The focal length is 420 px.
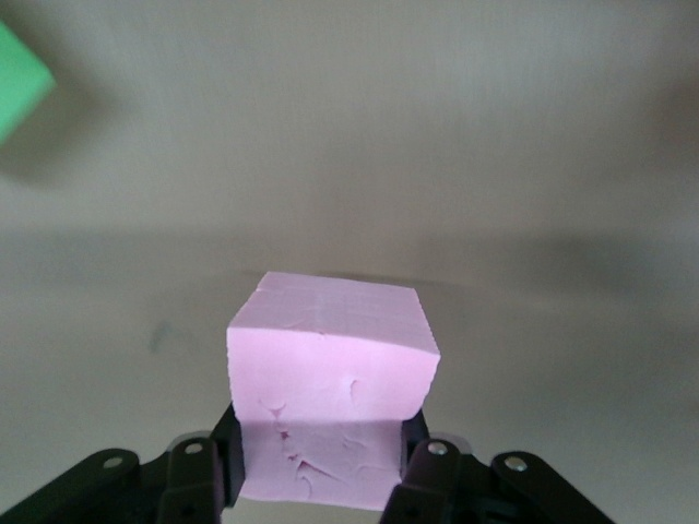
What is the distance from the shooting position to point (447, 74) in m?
0.196

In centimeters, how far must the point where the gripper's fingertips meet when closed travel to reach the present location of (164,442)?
13.1

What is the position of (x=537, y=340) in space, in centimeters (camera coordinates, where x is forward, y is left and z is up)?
(22.9, -10.1, -4.0)

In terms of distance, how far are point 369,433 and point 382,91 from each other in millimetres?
151

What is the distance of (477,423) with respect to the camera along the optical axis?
0.240 m

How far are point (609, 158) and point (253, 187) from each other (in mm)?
176

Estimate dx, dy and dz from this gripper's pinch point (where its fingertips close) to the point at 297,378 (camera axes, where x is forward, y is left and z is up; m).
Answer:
(-0.044, 0.005, 0.031)

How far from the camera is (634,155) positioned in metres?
0.207

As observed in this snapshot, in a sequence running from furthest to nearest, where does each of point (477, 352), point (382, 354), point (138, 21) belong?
point (477, 352), point (138, 21), point (382, 354)

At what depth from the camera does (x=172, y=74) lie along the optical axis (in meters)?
0.196

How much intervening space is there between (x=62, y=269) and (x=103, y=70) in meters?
0.101

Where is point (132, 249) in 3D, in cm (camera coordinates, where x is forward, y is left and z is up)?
(21.5, 11.2, 0.9)

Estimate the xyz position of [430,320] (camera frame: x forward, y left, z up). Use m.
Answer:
(0.225, -0.041, -0.029)

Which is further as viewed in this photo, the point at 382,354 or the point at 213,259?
the point at 213,259

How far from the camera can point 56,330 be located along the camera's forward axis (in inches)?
8.84

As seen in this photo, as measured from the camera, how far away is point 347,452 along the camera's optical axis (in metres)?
0.127

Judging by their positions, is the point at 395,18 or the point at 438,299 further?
the point at 438,299

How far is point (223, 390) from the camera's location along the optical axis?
9.23 inches

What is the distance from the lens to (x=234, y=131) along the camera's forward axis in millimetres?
202

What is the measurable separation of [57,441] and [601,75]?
0.347 meters

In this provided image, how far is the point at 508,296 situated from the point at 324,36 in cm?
15.7

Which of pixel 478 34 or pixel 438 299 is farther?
pixel 438 299

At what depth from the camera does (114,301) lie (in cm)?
22.1

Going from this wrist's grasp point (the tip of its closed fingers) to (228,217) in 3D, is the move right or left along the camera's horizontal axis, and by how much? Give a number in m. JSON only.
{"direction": "left", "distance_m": 0.052}

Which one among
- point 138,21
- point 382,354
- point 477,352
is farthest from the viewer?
point 477,352

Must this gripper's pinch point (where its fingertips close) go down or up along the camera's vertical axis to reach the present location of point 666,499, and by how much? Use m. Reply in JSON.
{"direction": "down", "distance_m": 0.080}

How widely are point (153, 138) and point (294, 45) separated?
0.263 feet
